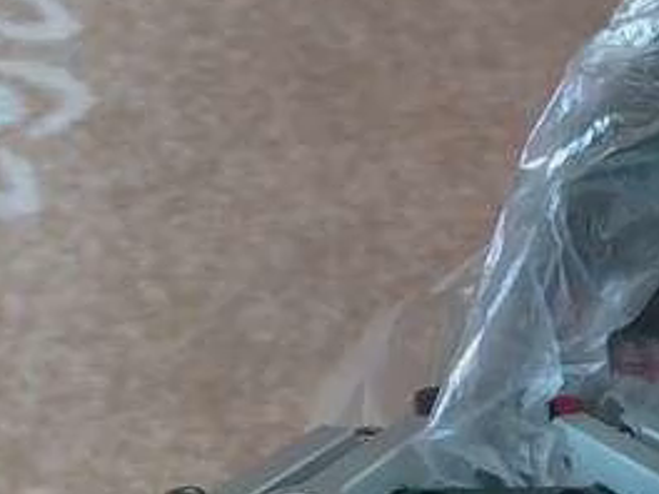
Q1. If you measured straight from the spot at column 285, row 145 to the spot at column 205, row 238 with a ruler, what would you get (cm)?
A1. approx. 6.4 centimetres

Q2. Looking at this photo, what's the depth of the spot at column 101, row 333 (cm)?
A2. approx. 49.0 centimetres

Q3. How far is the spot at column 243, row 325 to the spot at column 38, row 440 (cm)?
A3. approx. 10.6 centimetres

